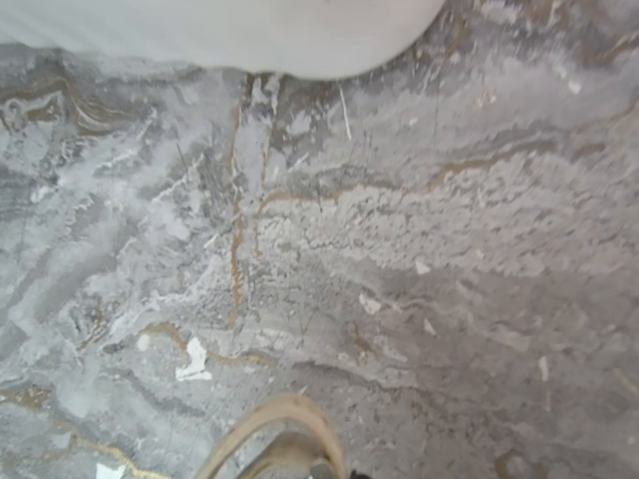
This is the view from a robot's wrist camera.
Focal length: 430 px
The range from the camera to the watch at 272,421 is 13.5 cm.
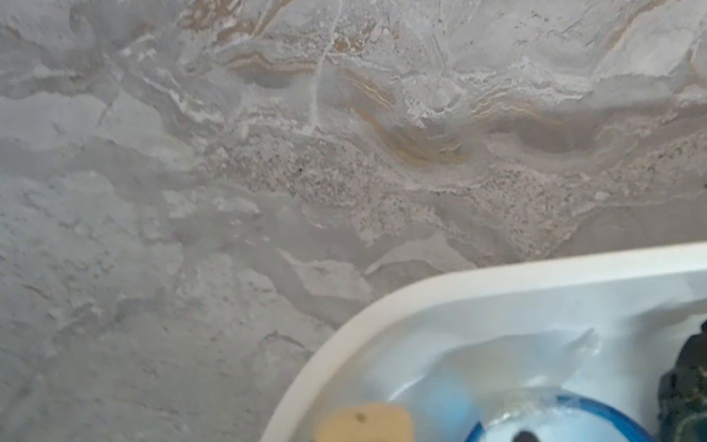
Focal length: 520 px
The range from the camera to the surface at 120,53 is 20.5 cm.
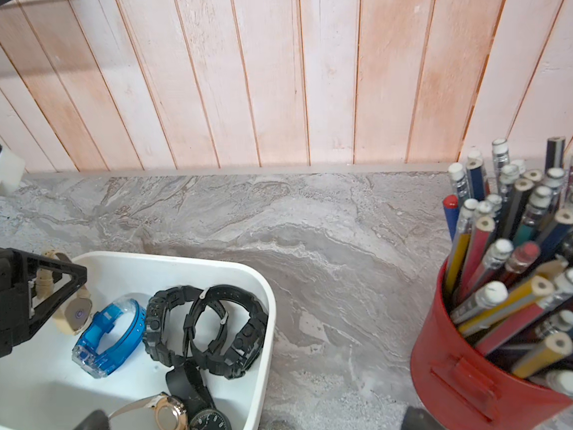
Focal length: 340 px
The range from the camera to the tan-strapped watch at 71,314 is 31.4 cm.
